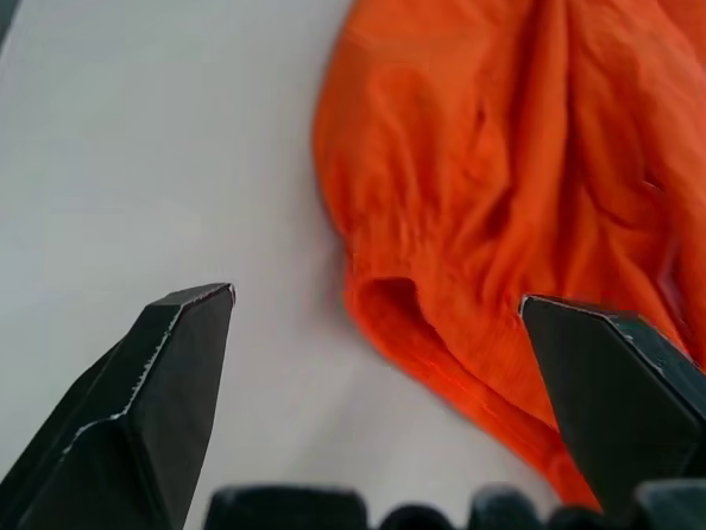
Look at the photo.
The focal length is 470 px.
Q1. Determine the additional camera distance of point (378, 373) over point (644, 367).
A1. 11.2 cm

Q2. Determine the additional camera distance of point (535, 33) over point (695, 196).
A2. 3.7 cm

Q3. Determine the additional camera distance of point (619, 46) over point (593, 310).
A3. 12.3 cm

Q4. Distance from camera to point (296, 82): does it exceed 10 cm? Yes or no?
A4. yes

